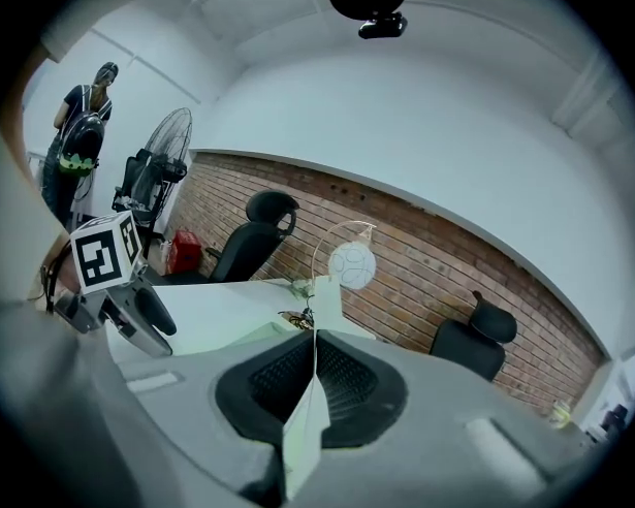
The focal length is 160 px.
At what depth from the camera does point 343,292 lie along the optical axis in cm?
82.4

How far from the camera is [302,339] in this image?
0.094m

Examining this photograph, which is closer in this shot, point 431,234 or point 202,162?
point 431,234

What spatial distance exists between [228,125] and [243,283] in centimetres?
173.8

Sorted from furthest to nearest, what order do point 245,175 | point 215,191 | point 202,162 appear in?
point 202,162
point 215,191
point 245,175

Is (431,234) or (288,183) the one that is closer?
(431,234)

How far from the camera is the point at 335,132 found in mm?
775

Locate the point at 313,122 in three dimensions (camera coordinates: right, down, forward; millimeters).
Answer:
(-26, -842, 838)

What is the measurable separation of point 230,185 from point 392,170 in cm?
132.8

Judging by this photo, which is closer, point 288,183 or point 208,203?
point 288,183

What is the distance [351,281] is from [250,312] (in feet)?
1.078

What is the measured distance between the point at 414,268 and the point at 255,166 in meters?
1.365

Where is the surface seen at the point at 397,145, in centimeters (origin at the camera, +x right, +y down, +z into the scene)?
(39.2, -54.2, 64.3)

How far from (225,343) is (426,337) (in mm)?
864

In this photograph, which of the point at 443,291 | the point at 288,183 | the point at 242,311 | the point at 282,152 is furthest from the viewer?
the point at 288,183

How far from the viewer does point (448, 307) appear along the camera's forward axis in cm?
61.9

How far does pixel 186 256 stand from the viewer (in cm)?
118.1

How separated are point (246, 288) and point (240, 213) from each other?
0.830 metres

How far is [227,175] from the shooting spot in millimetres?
1319

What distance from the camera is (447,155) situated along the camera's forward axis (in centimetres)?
54.8

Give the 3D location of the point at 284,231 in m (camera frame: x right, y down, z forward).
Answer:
(-0.145, -0.098, 0.676)

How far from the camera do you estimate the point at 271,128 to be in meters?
0.982

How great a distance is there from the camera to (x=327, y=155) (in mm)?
779
